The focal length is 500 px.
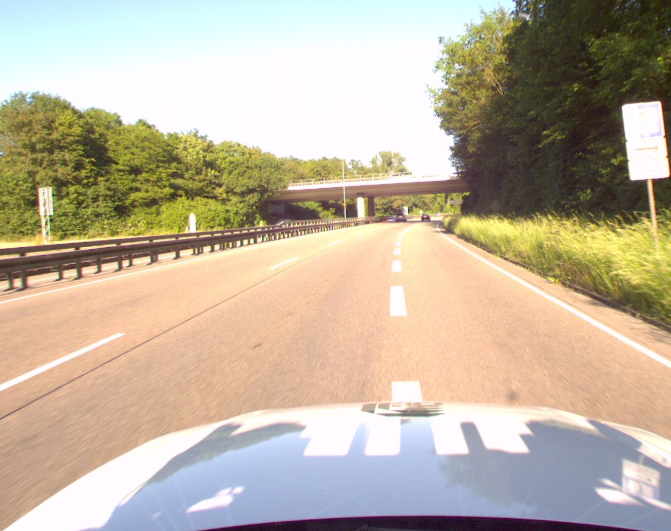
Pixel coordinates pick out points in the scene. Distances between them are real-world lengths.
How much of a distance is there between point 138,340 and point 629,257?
7.08 meters

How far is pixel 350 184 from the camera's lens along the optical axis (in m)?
77.9

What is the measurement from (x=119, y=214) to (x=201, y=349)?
6460 cm

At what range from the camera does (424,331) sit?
651 cm

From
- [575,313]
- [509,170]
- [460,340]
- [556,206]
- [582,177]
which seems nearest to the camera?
[460,340]

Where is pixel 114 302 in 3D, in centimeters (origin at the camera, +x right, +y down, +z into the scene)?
(-388, 60, 963)

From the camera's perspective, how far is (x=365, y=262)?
51.1ft

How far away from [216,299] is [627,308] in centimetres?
696

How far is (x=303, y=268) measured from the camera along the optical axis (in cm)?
1463

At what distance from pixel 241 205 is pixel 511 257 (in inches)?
2622

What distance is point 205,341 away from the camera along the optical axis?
6437 mm

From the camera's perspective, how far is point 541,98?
62.0 ft

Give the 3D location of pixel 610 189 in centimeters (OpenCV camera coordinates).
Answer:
(957, -255, 1603)

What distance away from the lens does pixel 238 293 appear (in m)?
10.1

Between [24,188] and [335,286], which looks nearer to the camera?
[335,286]

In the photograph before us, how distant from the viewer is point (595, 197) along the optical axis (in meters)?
16.2

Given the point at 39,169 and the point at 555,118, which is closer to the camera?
the point at 555,118

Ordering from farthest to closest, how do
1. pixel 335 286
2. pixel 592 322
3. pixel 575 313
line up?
1. pixel 335 286
2. pixel 575 313
3. pixel 592 322

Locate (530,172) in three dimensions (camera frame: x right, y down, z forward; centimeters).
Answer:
(1117, -518, 2687)

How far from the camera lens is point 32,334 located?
7145mm

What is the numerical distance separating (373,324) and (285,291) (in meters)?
3.54

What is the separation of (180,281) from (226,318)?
15.7 ft

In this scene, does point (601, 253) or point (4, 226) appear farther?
point (4, 226)
